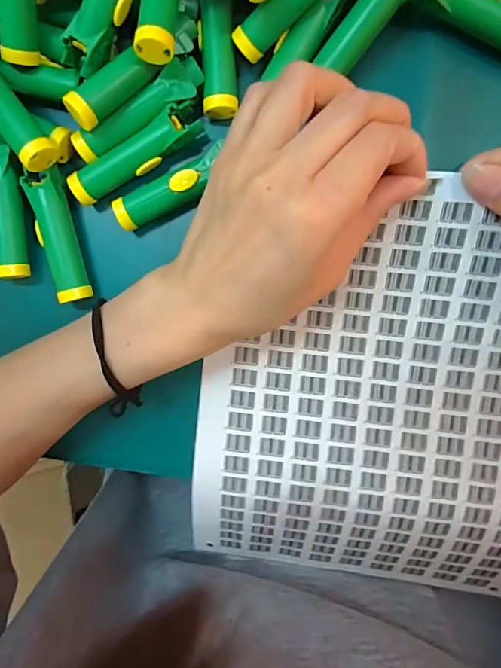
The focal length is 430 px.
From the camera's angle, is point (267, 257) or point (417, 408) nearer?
point (267, 257)

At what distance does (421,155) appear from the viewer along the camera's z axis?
18.3 centimetres

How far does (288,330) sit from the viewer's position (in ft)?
0.809

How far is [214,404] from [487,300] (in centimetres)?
15.9

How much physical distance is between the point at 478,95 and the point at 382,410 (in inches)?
7.79

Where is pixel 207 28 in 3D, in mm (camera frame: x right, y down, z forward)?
(-23, -164, 216)

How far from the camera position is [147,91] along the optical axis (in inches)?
8.53

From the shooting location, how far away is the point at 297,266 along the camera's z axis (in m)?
0.171

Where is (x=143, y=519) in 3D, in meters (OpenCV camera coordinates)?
(-0.086, 0.147, 0.350)

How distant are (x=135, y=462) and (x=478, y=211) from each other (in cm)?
23.7

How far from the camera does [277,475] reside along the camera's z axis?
257mm

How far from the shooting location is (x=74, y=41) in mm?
197

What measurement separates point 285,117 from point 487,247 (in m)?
0.125

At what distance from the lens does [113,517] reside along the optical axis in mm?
336

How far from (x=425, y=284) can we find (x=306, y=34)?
0.483ft

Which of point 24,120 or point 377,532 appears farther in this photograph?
point 377,532

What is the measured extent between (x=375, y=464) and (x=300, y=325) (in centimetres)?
9.0

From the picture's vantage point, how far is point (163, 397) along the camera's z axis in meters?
0.250

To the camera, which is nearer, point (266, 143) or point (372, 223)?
point (266, 143)

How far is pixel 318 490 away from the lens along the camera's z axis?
10.17 inches

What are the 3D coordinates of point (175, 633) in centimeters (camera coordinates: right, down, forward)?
(-1.7, 6.6, 10.0)

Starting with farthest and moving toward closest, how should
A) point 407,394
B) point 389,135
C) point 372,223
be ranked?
point 407,394
point 372,223
point 389,135

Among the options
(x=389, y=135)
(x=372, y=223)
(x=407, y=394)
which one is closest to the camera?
(x=389, y=135)
